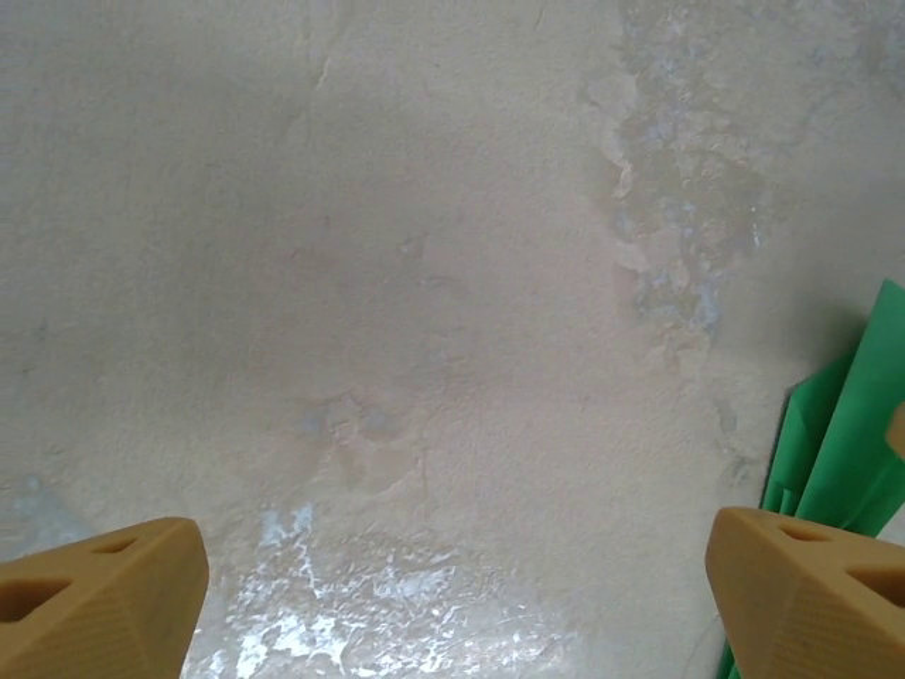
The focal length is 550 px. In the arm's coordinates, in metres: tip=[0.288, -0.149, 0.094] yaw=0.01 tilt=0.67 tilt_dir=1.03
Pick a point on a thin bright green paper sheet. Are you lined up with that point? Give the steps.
Thin bright green paper sheet: at (837, 474)
Going straight down, the gripper lands at: (350, 472)
Error right in the picture ≈ 0.195 m
Error up in the picture ≈ -0.009 m
Picture right, in the arm's axes = (cos(yaw), sin(yaw)) = (cos(0.01), sin(0.01)) = (1.000, 0.010)
Picture up, in the arm's axes = (-sin(yaw), cos(yaw)) = (-0.010, 1.000)
Move = error right × picture right + error up × picture up = 0.195 × (1.000, 0.010) + (-0.009) × (-0.010, 1.000) = (0.195, -0.007) m
Target = tip + move = (0.288, -0.149) + (0.195, -0.007) = (0.483, -0.156) m
Distance to move = √(0.195² + (-0.007)²) = 0.195 m
Lined up (within 0.02 m)? 0.195 ≥ 0.02, so no
